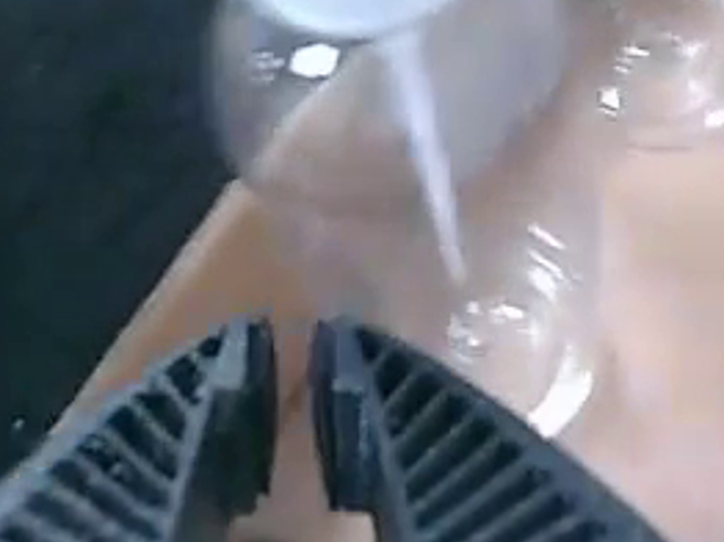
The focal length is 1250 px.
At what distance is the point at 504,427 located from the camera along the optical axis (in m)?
0.111

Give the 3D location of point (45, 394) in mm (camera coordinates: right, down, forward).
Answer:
(-56, 22, 226)

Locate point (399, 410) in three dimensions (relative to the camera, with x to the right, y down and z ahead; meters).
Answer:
(0.003, 0.013, 0.118)

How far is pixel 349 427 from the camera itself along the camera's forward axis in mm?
120

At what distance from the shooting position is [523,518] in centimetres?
10.0

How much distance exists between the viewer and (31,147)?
251mm

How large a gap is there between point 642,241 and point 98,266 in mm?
100

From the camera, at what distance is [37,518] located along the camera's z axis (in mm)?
101

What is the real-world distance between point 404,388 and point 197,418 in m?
0.019

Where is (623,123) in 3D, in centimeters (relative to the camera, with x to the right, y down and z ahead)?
(4.7, -2.7, 22.5)

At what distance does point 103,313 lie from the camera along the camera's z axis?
0.758 feet

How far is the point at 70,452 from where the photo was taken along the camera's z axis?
10.9 centimetres

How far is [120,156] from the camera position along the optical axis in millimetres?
246

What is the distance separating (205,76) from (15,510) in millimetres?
159

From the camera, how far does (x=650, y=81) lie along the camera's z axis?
0.739ft
